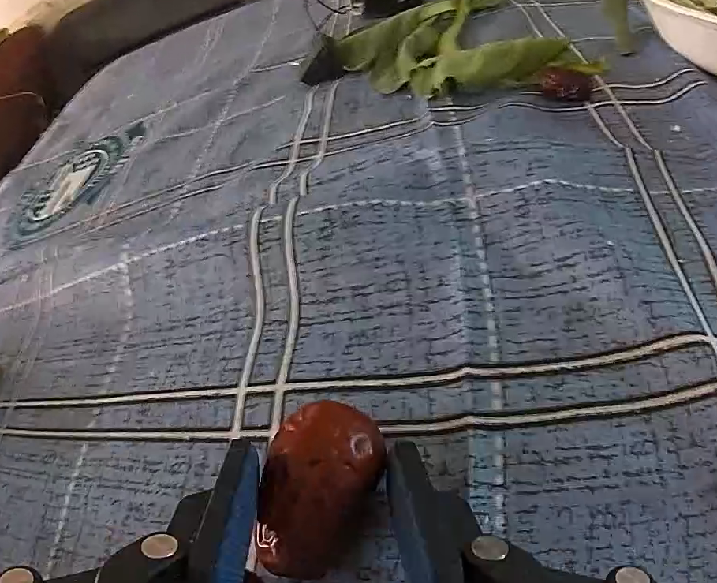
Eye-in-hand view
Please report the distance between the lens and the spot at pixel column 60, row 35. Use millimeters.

1268 mm

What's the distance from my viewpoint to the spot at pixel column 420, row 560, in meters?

0.077 m

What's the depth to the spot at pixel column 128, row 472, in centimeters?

15.2 cm

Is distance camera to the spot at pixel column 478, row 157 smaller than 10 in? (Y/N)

Y

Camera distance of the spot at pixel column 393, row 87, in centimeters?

26.4 cm

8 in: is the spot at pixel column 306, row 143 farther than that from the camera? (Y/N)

Y

